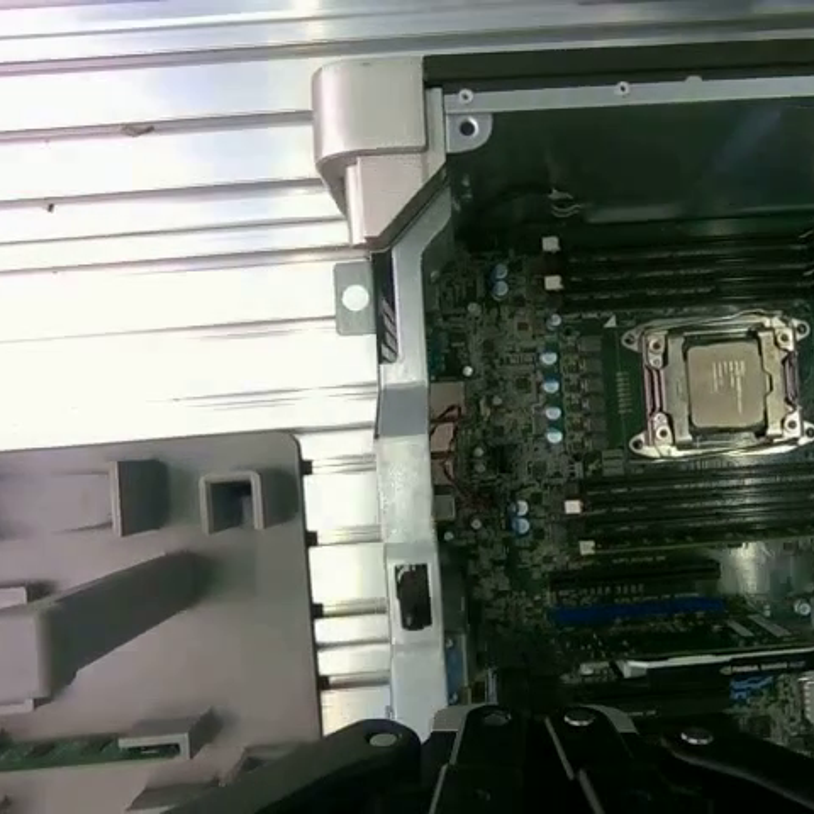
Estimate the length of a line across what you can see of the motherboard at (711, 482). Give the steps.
Physical size ≈ 26.2 cm
Endpoints: (700, 224), (721, 715)
Size in the image = √((721 − 700)² + (715 − 224)²) = 491 px
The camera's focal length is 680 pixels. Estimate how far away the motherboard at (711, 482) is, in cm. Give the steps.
Distance from the camera = focal length × physical size / size in the image = 680 × 26.2 / 491 = 36.3 cm
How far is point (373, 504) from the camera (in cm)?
37.2
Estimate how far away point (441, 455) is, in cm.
33.7
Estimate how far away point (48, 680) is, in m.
0.226
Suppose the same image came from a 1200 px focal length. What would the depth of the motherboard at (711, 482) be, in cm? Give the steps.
Distance from the camera = focal length × physical size / size in the image = 1200 × 26.2 / 491 = 64.0 cm
